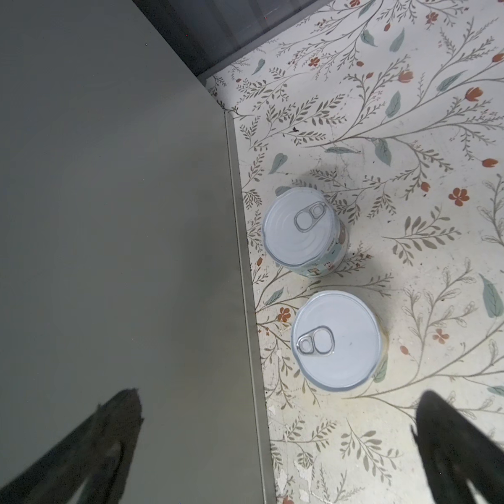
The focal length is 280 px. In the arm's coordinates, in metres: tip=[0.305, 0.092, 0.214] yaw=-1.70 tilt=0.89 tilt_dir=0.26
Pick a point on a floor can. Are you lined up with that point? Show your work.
Floor can: pixel (338, 339)
Spot straight below the gripper: (355, 375)
Gap right in the image ≈ -0.011 m
Gap up in the image ≈ 0.025 m
Image right, in the arm's axes = (cos(yaw), sin(yaw)) = (cos(-1.70), sin(-1.70)) = (-0.129, -0.992)
Image up, in the arm's axes = (-sin(yaw), cos(yaw)) = (0.992, -0.129)
Move = gap right × image right + gap up × image up = -0.011 × (-0.129, -0.992) + 0.025 × (0.992, -0.129) = (0.026, 0.008) m
Target = tip + move = (0.305, 0.092) + (0.026, 0.008) = (0.331, 0.100) m
Distance to move = √(0.026² + 0.008²) = 0.027 m
Lined up (within 0.02 m)? 0.027 ≥ 0.02, so no
